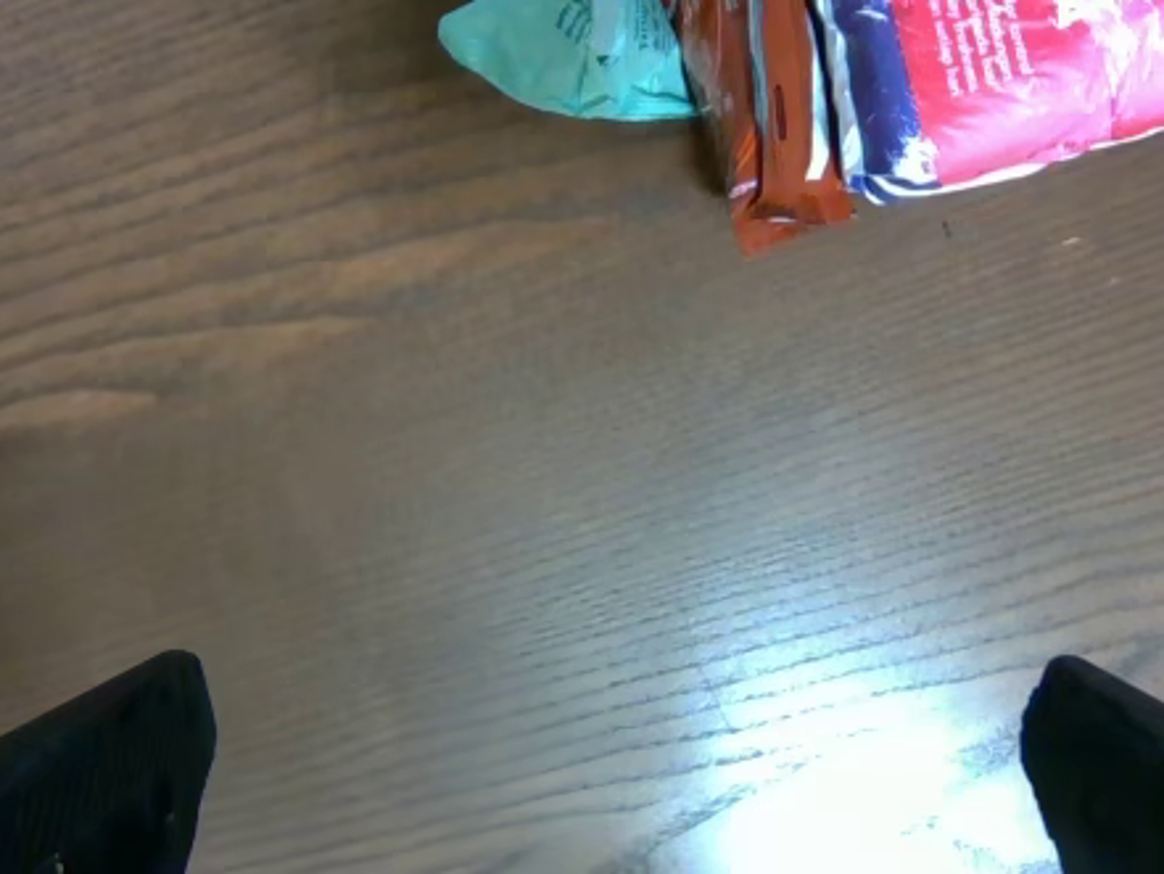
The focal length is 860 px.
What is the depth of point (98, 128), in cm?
27.3
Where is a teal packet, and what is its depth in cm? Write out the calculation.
Location: (560, 33)
Opposite edges: (442, 22), (669, 22)
Apparent span = 669 - 442 = 227 px
Actual span ≈ 6.3 cm
Depth = focal length * actual span / apparent span = 860 * 6.3 / 227 = 23.9 cm
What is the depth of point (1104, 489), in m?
0.265
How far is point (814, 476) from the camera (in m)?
0.269
